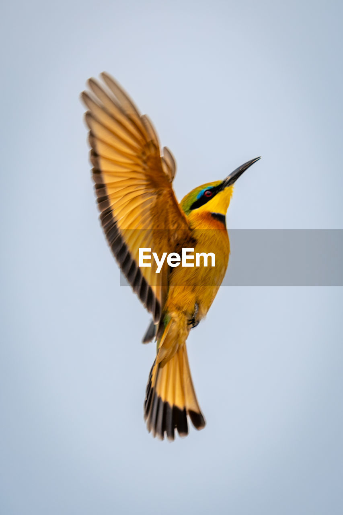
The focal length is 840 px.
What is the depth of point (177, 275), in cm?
45.0
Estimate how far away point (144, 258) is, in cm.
43.9
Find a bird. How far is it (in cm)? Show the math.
Pixel: (158, 231)
Endpoints: (109, 75), (196, 427)
Size in the image = √((196 - 109)² + (427 - 75)²) = 363 px
True size ≈ 19.0 cm
Depth = focal length × true size / size in the image = 840 × 19.0 / 363 = 44.0 cm
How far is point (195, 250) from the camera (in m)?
0.449
